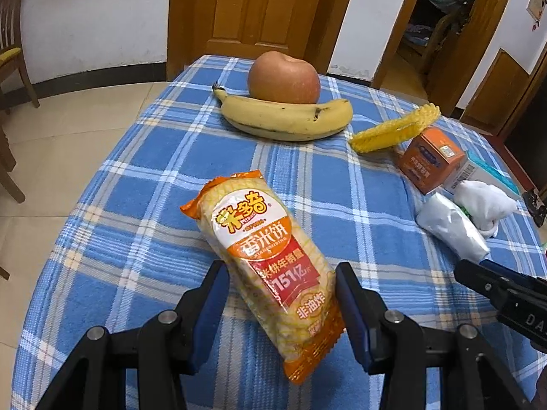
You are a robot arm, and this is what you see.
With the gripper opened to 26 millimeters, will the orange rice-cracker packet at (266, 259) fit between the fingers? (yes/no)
No
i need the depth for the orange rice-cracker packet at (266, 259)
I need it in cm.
Depth: 10.6 centimeters.
